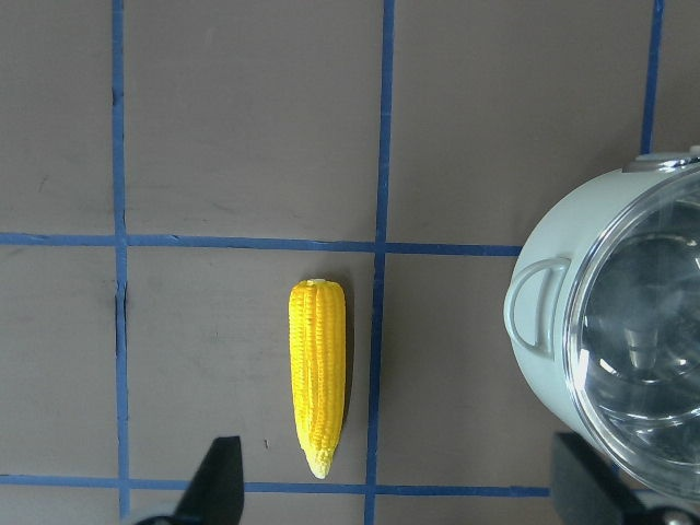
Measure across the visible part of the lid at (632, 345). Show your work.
True size ≈ 19.0 cm
Opposite edges: (632, 202), (632, 475)
Apparent size = 475 - 202 = 273 px
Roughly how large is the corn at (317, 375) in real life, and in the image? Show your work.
True size ≈ 18.5 cm
Opposite edges: (317, 279), (317, 477)
Apparent size = 477 - 279 = 198 px
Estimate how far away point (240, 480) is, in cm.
14.3
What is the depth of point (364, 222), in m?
0.47
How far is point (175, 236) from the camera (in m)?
0.47
